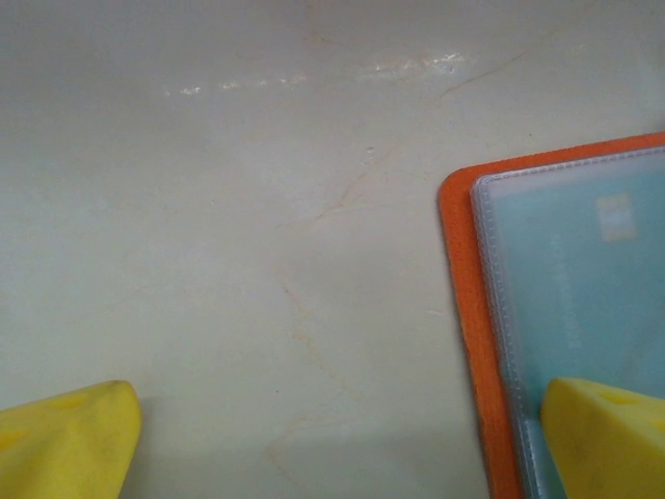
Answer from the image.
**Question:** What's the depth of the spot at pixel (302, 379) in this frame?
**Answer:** 10.1 cm.

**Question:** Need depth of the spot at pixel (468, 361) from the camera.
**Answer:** 10.2 cm.

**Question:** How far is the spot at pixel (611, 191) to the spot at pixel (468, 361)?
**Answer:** 5.6 cm.

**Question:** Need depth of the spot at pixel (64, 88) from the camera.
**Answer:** 10.6 cm.

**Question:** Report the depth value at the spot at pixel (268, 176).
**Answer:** 10.5 cm.

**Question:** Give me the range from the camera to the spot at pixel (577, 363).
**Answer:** 9.8 cm.

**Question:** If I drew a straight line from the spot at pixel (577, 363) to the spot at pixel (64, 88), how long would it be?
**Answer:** 14.7 cm.

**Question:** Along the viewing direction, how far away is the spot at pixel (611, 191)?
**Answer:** 10.3 cm.

